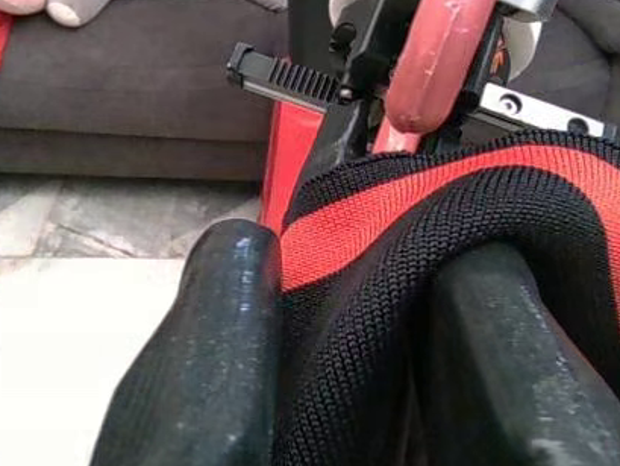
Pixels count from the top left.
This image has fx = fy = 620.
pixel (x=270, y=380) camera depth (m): 0.06
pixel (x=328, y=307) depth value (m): 0.08
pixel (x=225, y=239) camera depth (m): 0.08
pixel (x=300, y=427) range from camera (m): 0.08
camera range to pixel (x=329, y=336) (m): 0.08
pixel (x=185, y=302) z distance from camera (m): 0.07
